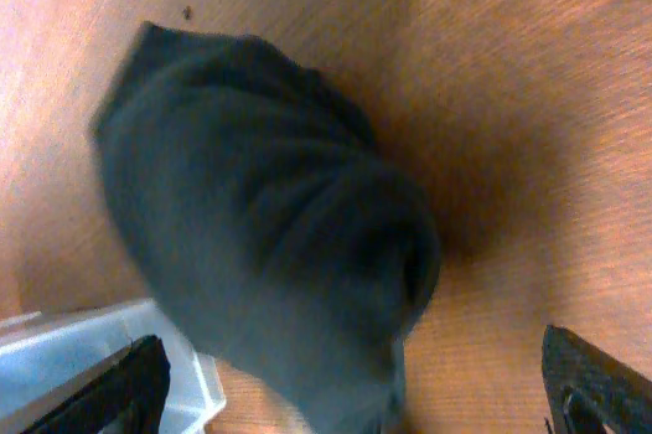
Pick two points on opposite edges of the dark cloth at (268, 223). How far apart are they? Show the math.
Actual size: about 9.5 cm
Endpoints: (190, 339), (351, 104)
Apparent size = sqrt((351 - 190)^2 + (339 - 104)^2) = 285 px
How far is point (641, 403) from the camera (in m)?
0.059
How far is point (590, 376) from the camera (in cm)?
6.9
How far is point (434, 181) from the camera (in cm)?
13.4
